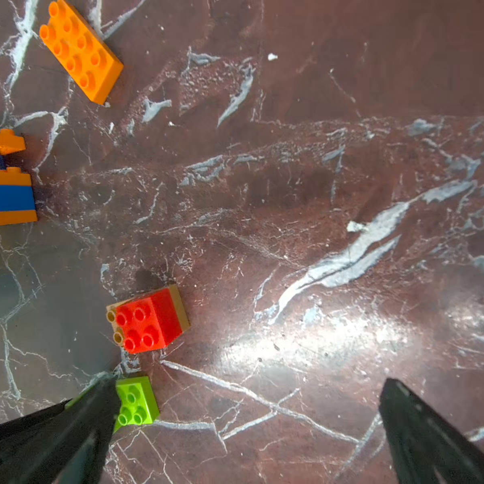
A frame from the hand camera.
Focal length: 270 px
Q1. Because of the orange brick @ (85, 56), which side of the frame is the risky lane, left or right?
[1] right
[2] left
A1. [2] left

Q2. Pushing the orange brick @ (85, 56) leftward: does that bring it nearer the image centre?
[1] yes
[2] no
A2. [2] no

Q3. If I slice the image with a vertical cut through the gripper, which piece, right or left, would contain the long lime green brick @ (138, 412)?
[1] right
[2] left
A3. [2] left

